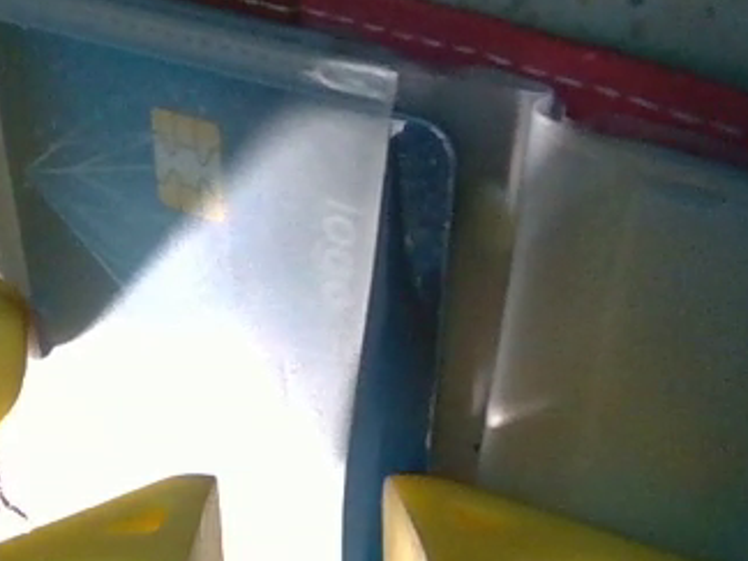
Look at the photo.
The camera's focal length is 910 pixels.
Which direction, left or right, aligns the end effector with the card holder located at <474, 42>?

right

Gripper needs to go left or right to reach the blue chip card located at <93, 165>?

left

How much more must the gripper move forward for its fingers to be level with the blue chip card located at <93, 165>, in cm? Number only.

2.1

